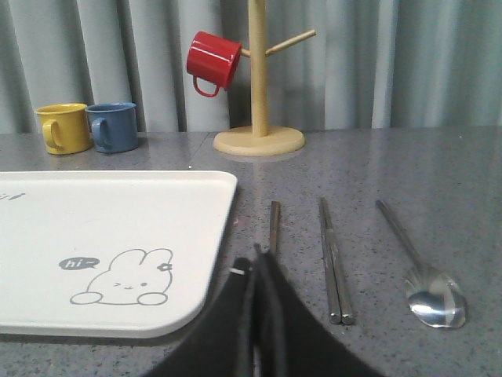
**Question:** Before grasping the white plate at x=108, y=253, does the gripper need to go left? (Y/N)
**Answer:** Y

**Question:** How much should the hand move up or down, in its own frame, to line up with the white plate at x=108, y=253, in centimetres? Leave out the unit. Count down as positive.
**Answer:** 10.0

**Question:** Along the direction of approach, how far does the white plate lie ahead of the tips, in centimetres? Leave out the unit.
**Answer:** 18.3

